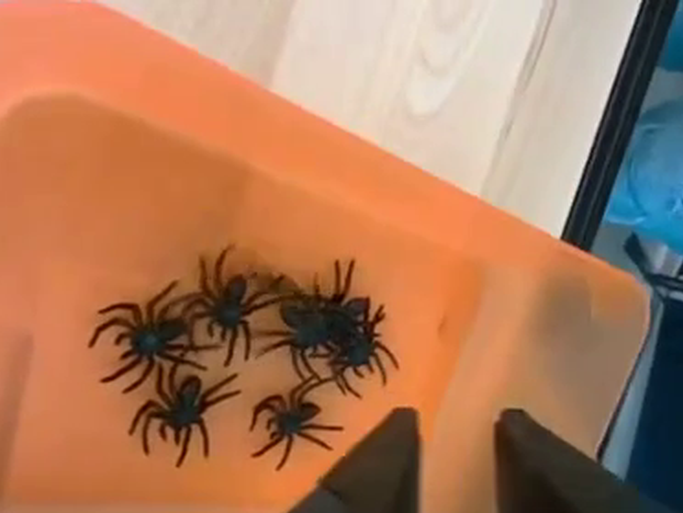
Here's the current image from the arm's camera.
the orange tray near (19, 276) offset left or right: 10.5 centimetres left
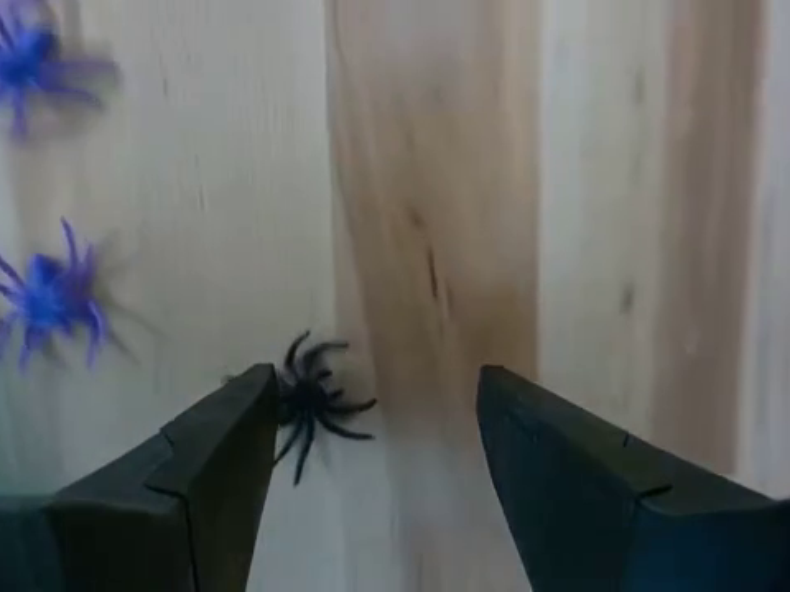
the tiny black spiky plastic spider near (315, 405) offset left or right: 1.5 centimetres left
